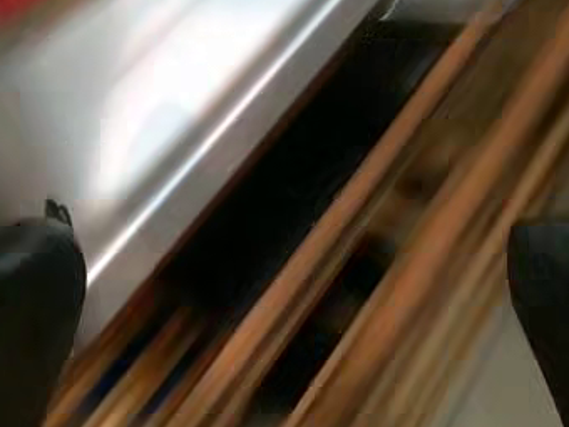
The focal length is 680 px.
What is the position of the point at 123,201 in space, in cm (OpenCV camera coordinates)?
(-4.1, -0.3, 16.9)

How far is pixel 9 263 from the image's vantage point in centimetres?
7.5

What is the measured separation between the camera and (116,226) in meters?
0.167

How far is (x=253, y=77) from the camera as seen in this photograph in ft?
0.622

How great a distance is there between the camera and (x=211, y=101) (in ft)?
0.604

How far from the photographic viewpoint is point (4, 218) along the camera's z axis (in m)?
0.118

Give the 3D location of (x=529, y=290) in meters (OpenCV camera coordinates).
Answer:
(0.034, 0.011, 0.098)

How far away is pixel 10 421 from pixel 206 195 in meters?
0.120

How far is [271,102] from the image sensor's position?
19.8 centimetres

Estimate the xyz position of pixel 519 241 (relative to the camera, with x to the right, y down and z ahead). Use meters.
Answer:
(0.034, 0.004, 0.102)

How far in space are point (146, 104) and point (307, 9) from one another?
0.058 meters

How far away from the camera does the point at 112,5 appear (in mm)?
202

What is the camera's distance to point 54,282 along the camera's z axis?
3.45 inches

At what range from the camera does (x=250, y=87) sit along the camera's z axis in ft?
0.617

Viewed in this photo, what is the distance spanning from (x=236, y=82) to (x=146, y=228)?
0.048 m
